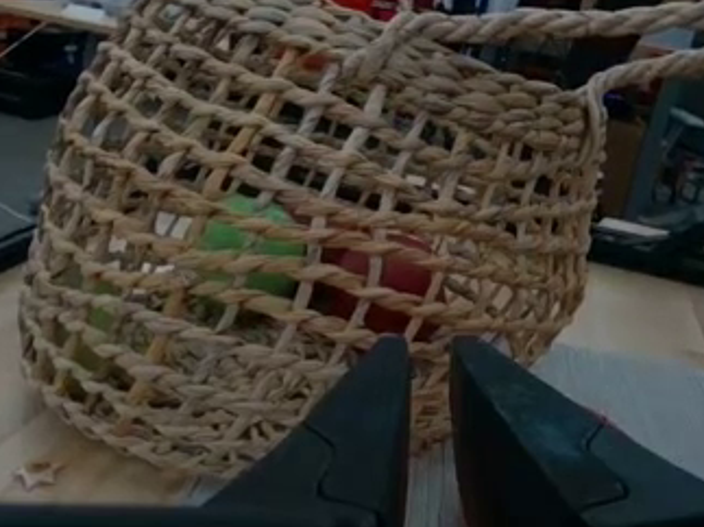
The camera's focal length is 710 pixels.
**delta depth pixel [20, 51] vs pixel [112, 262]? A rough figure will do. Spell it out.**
three hundred eighty-six centimetres

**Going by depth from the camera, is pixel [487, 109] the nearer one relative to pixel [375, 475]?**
no

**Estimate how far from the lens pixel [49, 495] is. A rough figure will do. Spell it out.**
thirty-two centimetres

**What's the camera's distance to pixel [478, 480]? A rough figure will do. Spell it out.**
nine centimetres

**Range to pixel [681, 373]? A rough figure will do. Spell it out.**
fifty-two centimetres

